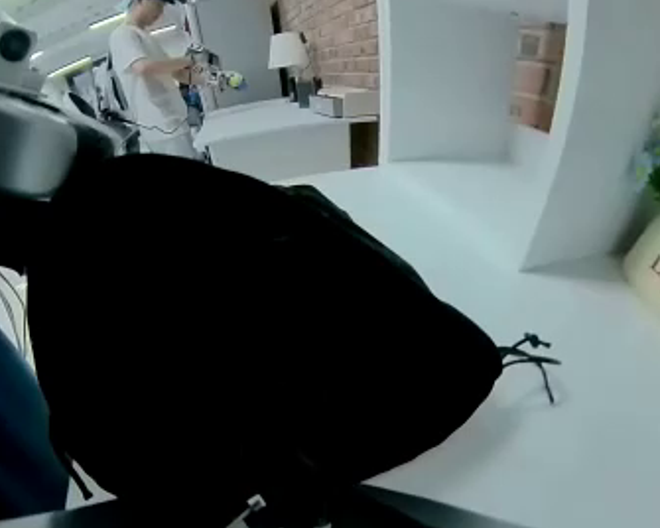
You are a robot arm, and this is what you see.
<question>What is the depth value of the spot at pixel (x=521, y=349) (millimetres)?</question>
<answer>183 mm.</answer>
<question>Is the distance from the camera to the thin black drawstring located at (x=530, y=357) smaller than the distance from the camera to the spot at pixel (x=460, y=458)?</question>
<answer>Nope.</answer>
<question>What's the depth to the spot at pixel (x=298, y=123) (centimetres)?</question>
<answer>It's roughly 98.3 cm from the lens.</answer>
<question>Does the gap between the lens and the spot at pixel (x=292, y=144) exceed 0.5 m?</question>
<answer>Yep.</answer>
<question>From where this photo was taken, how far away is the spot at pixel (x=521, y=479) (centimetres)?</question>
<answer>Depth: 11.6 cm.</answer>
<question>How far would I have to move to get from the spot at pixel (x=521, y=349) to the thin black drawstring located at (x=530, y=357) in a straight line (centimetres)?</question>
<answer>Looks like 0.9 cm.</answer>
